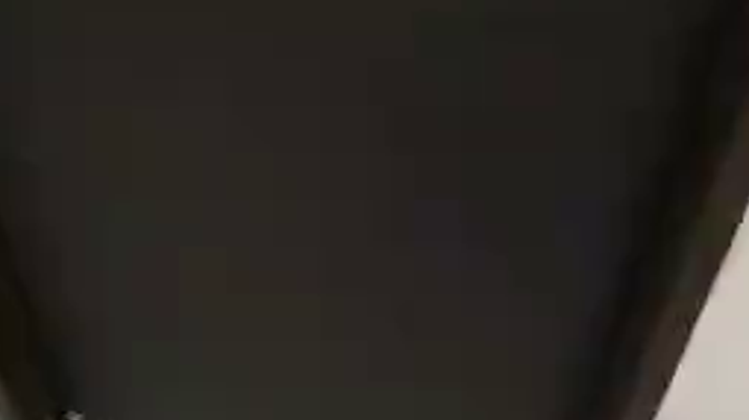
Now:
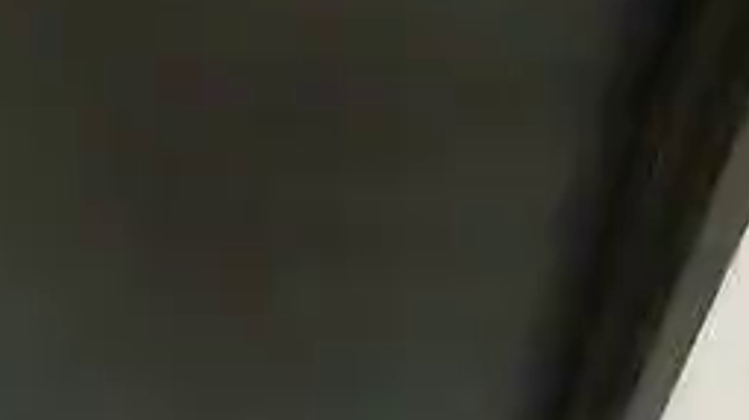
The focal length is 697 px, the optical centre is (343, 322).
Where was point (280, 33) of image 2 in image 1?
out of view
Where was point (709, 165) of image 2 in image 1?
[741, 92]
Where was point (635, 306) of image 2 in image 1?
[681, 221]
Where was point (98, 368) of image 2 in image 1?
[265, 195]
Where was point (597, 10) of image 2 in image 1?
out of view
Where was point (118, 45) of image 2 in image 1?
out of view
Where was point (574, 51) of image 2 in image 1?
out of view
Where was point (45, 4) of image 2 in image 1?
out of view
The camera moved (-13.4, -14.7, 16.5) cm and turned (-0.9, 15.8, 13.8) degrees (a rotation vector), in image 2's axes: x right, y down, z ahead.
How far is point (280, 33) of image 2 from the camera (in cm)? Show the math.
In image 1: out of view, so can't triangulate
Depth ≈ 43.6 cm
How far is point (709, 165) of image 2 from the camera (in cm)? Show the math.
In image 1: (741, 92)
Lens distortion: small
Corrected for the turn = (741, 92) rotated by (0.9, -15.8, -13.8) degrees = (460, 44)
Disparity in x = 460 - 709 = -249 px
Pixels from centre = 460 - 343 = 117 px
Depth = (focal length × move right - pixels from centre × move ahead) / disparity = (697 × (-13.4) - 117 × 16.5) / (-249) = (-9339.8 - 1930.5) / (-249) = -11270.3 / (-249) = 45.3 cm
